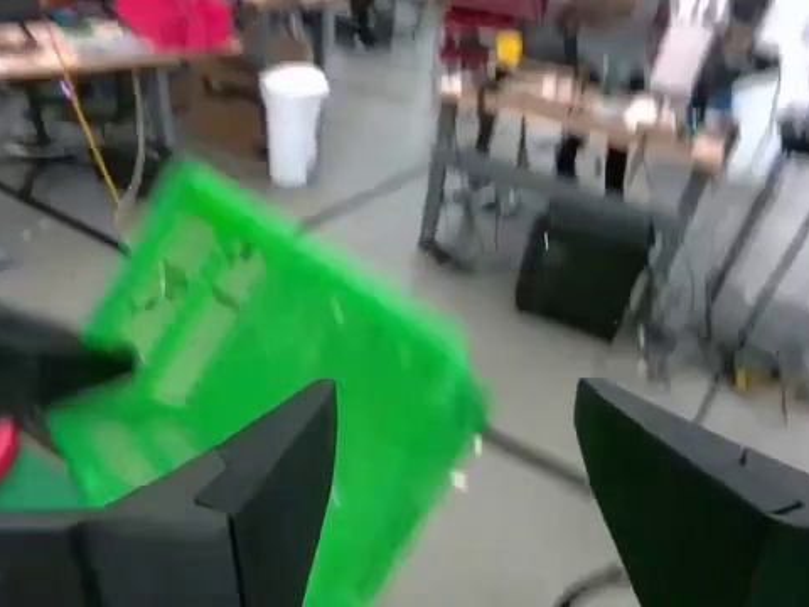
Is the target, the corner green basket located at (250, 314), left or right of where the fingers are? left
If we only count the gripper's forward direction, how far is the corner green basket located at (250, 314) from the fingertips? approx. 9 centimetres
